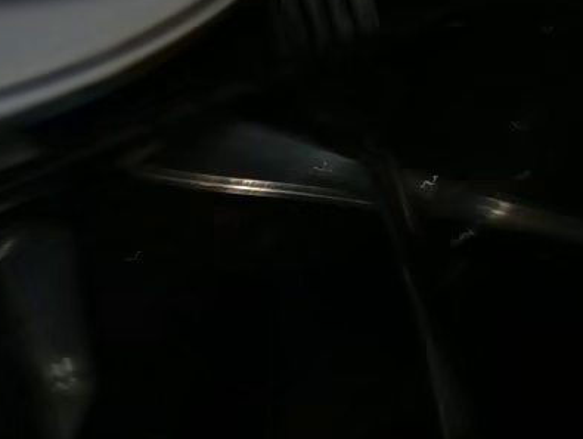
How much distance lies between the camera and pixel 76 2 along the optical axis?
12.8 cm

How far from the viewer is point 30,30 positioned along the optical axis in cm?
12.5

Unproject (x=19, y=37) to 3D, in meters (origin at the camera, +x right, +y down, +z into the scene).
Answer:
(-0.055, -0.037, 0.125)

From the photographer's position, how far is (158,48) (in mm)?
125

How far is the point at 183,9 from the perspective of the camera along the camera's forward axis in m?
0.127

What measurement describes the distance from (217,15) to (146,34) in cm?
1.7

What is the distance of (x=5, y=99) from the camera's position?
11.8 cm

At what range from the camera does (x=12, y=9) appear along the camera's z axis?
128 mm

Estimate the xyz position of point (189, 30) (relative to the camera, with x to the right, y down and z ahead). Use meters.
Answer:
(-0.022, -0.040, 0.128)

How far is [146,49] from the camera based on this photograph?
12.5 cm

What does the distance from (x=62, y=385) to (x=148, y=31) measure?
0.240 ft

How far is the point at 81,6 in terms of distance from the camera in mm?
128

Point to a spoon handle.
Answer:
(523, 216)
